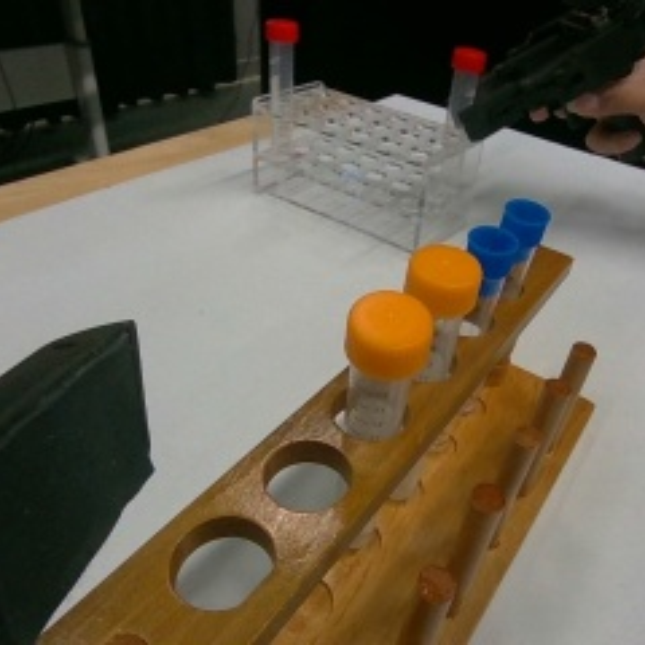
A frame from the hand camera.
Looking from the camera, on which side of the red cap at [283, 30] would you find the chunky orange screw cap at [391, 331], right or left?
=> right
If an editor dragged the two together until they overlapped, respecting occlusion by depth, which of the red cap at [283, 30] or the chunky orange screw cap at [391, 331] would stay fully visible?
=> the chunky orange screw cap
